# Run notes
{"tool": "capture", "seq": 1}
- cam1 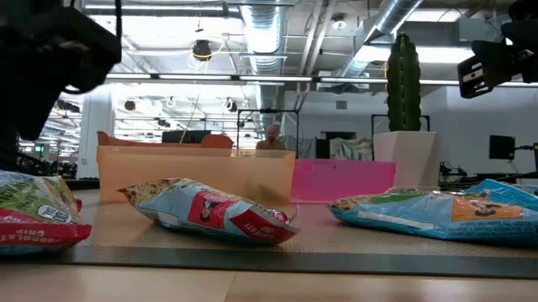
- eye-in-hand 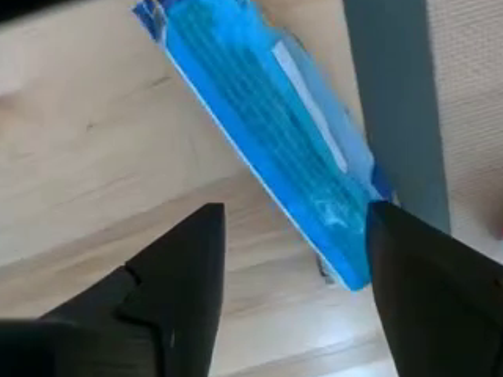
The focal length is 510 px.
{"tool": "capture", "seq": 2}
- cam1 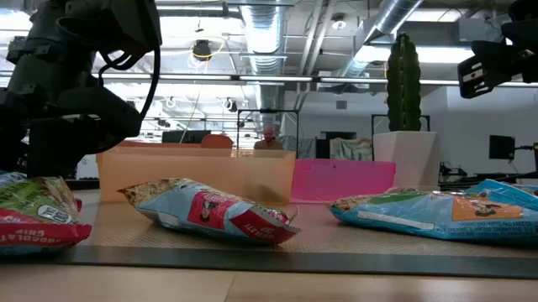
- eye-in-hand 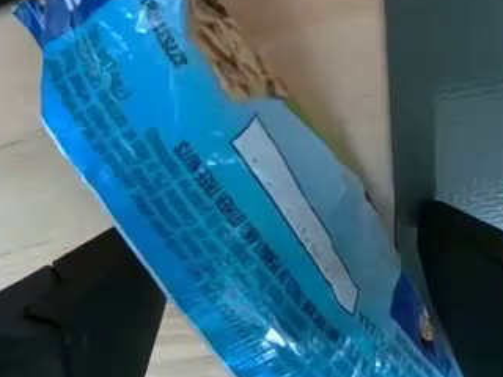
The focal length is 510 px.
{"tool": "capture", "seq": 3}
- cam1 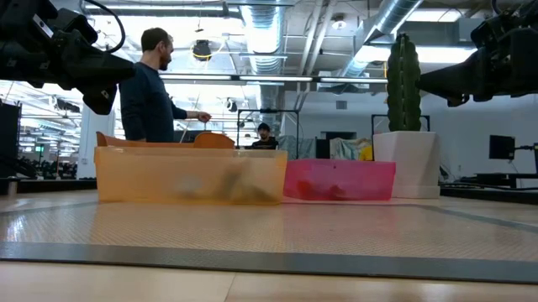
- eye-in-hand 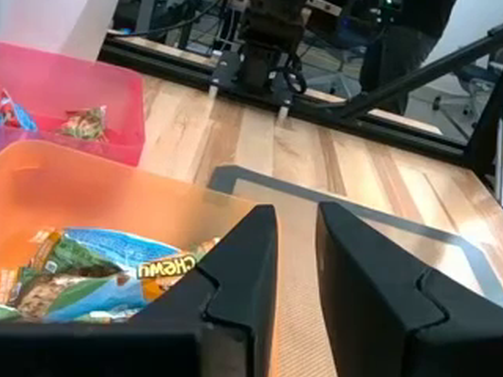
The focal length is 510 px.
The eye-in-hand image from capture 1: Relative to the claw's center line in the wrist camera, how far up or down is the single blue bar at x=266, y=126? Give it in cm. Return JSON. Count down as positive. {"down_cm": -1.0}
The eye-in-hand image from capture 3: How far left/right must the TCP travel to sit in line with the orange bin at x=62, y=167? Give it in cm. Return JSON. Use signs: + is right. {"right_cm": -14.4}
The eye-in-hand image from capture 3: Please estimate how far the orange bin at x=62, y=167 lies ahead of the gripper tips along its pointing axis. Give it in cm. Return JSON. {"estimate_cm": 22.9}
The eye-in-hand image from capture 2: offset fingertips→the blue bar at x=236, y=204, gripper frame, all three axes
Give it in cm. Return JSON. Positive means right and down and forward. {"right_cm": -1.3, "down_cm": -1.9, "forward_cm": -2.7}
